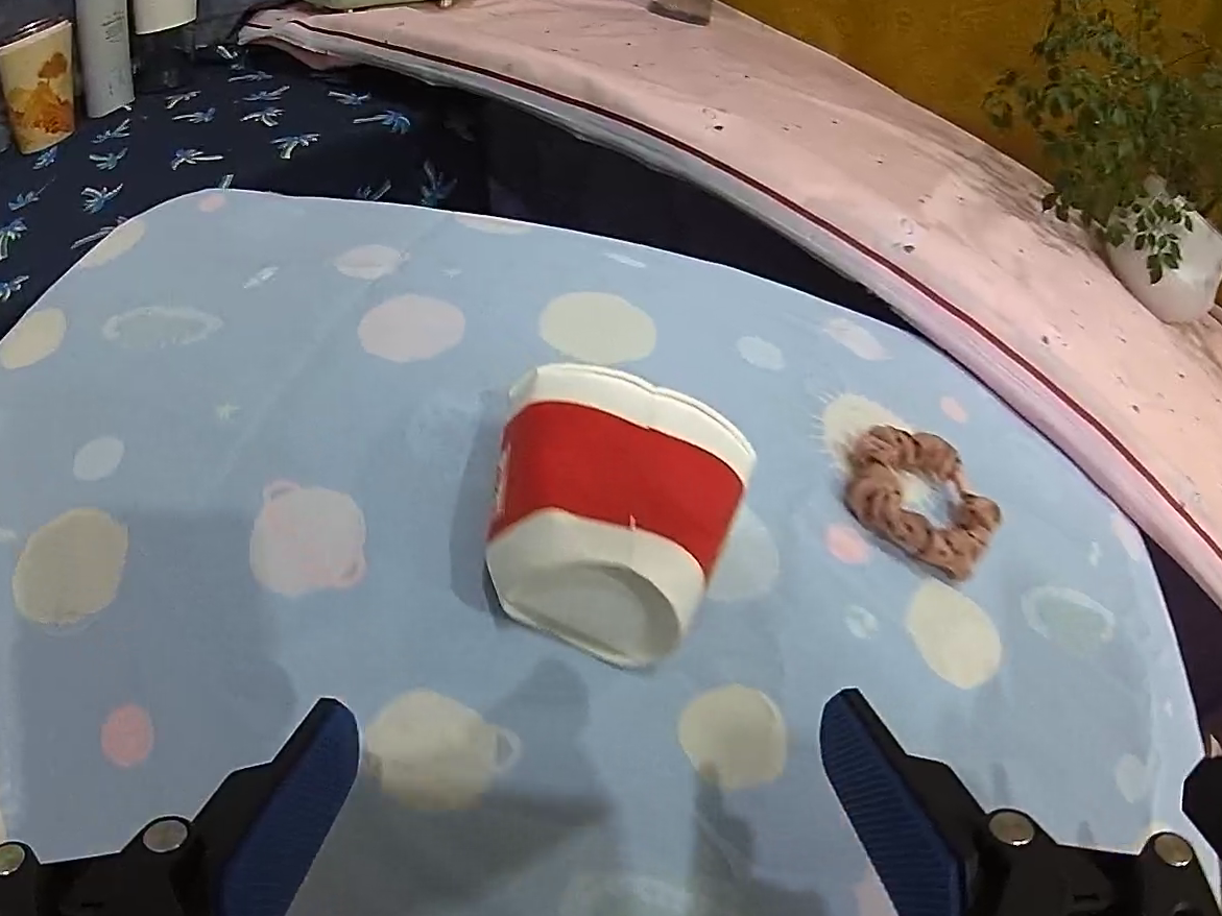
Operator: Estimate the red-and-white paper cup located at (620, 479)'s real width, not how big it looks in the image. Answer in a sentence.
Robot: A grasp on the red-and-white paper cup located at (620, 479) requires a jaw opening of about 7 cm.
